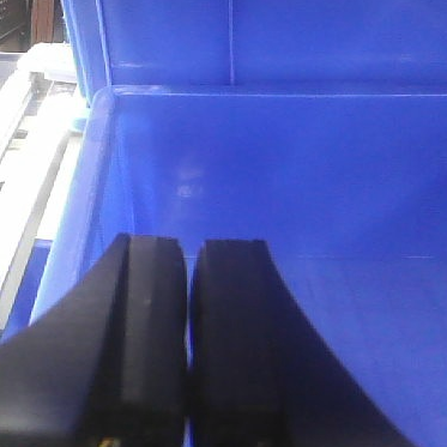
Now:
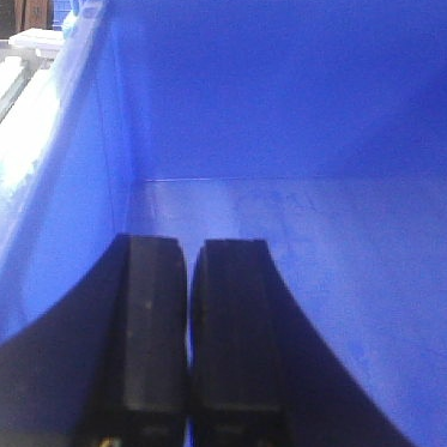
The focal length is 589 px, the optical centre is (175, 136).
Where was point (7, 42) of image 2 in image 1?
[16, 59]
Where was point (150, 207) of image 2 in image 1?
hidden
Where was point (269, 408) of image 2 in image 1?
on the gripper
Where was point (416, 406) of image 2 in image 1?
out of view
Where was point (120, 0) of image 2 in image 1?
[127, 97]
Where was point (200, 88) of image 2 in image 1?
[205, 177]
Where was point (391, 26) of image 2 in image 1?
[400, 127]
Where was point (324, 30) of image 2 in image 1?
[331, 129]
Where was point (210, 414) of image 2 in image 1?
on the gripper
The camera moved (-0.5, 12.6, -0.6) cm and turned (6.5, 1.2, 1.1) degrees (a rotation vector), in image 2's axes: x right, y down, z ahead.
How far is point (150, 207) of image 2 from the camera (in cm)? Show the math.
Match in image 1: hidden, so can't triangulate
Depth by eye ~ 47.6 cm
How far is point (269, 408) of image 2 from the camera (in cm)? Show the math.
Match in image 1: it moves with the camera, so can't triangulate
Depth by eye ~ 7.0 cm
